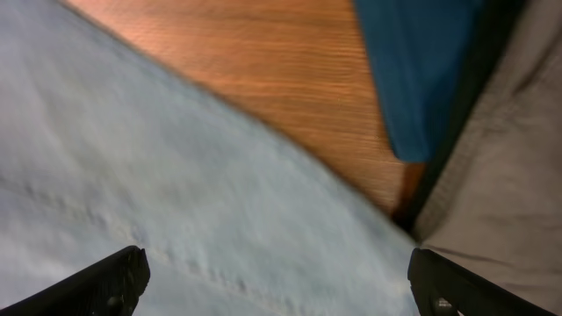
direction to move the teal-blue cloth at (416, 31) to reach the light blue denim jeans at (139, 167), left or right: left
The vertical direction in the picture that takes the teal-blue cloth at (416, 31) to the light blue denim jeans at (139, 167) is down.
